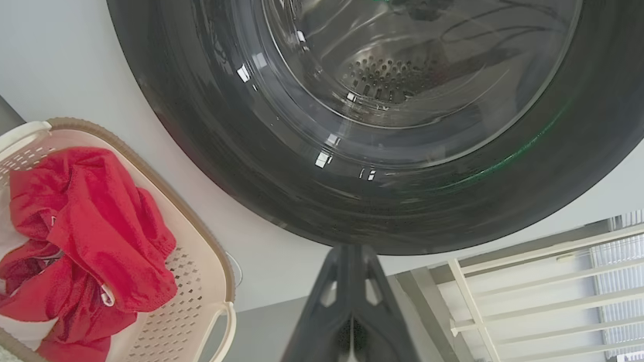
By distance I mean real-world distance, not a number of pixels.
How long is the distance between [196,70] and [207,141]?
69mm

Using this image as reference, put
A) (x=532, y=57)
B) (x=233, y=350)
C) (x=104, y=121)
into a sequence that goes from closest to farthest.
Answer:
(x=532, y=57) → (x=104, y=121) → (x=233, y=350)

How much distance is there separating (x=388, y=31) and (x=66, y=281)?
0.384 m

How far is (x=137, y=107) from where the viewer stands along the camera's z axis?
419 mm

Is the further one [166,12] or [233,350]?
[233,350]

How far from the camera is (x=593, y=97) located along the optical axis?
0.955ft

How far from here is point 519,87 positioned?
326 millimetres

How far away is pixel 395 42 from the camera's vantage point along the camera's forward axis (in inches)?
13.97

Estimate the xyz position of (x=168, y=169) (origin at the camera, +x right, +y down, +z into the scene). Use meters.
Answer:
(-0.183, -0.013, 0.461)

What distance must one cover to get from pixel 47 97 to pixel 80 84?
0.176ft

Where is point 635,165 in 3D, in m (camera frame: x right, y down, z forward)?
(0.315, -0.016, 0.345)

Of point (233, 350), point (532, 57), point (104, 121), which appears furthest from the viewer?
point (233, 350)

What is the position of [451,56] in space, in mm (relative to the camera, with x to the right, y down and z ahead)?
(122, -117, 343)

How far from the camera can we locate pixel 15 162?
37.5 centimetres

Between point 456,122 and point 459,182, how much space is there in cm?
6.0

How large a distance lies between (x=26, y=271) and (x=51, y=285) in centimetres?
4.3

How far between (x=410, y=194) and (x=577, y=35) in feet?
0.652

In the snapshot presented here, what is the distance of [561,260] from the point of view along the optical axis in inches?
56.05

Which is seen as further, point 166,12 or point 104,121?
point 104,121

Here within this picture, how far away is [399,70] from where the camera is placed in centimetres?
36.7

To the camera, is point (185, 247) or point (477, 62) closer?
point (477, 62)

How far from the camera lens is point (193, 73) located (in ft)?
1.137

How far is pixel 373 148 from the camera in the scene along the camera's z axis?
1.340 feet
